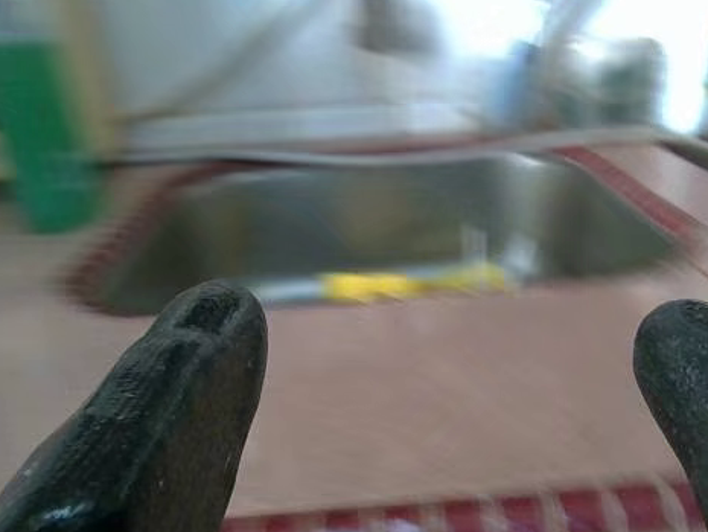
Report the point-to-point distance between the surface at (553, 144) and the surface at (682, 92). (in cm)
approx. 14.2 centimetres
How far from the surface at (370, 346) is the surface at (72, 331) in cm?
approx. 16.4 centimetres
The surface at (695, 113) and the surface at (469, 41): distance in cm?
approx. 24.9 centimetres
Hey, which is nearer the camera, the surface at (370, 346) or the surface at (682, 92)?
the surface at (370, 346)
